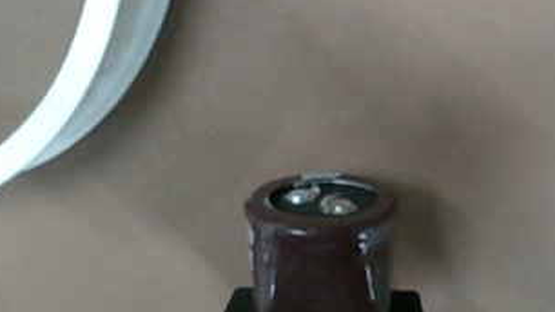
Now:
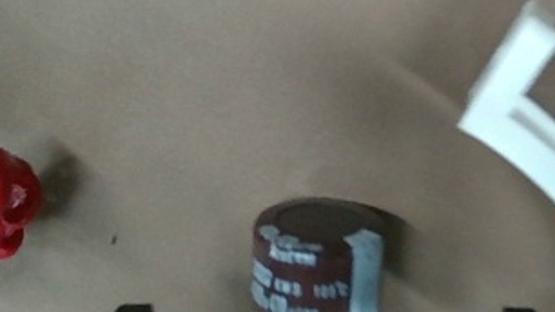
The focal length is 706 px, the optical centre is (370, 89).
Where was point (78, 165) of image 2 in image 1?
out of view
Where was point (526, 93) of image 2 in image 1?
out of view
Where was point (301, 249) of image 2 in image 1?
out of view
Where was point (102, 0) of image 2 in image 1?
out of view
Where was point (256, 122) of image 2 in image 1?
out of view
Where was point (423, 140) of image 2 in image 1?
out of view
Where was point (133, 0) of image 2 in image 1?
out of view
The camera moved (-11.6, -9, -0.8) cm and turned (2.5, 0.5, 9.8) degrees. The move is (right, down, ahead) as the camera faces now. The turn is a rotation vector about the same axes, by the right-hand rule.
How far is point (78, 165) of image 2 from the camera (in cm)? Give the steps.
Same point in image 1: out of view, so can't triangulate
Depth by eye ≈ 17.9 cm
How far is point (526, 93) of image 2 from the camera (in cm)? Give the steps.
Same point in image 1: out of view, so can't triangulate
Depth by eye ≈ 15.5 cm
